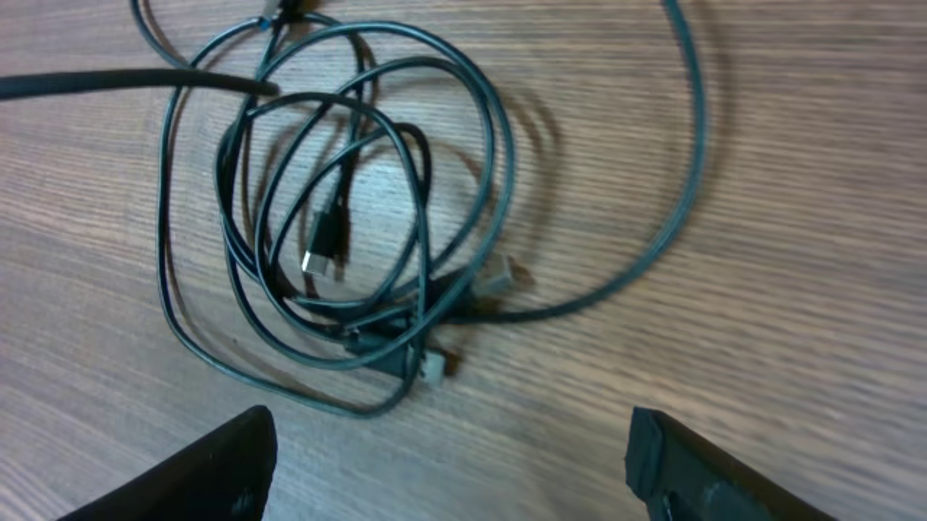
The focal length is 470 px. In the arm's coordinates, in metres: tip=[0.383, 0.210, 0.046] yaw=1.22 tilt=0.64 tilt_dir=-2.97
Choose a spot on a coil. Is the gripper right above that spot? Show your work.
Coil: at (348, 217)
Going straight down, the gripper lands at: (521, 390)
Error right in the picture ≈ -0.067 m
Error up in the picture ≈ 0.060 m
Picture right, in the arm's axes = (cos(yaw), sin(yaw)) = (cos(1.22), sin(1.22)) = (0.344, 0.939)
Picture up, in the arm's axes = (-sin(yaw), cos(yaw)) = (-0.939, 0.344)
Move = error right × picture right + error up × picture up = -0.067 × (0.344, 0.939) + 0.060 × (-0.939, 0.344) = (-0.079, -0.042) m
New position = tip + move = (0.383, 0.210) + (-0.079, -0.042) = (0.304, 0.168) m
Distance to move = √((-0.079)² + (-0.042)²) = 0.089 m
Lined up (within 0.02 m)? 0.089 ≥ 0.02, so no
